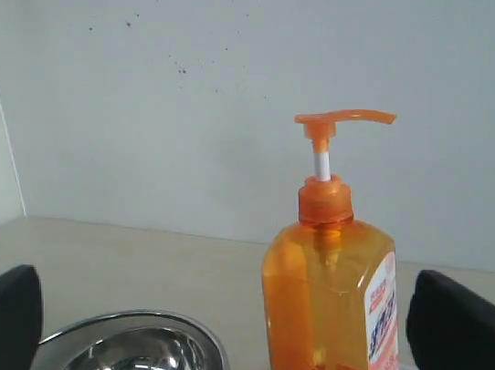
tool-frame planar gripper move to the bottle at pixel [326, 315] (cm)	6 right; 11 down
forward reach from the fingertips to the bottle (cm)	13
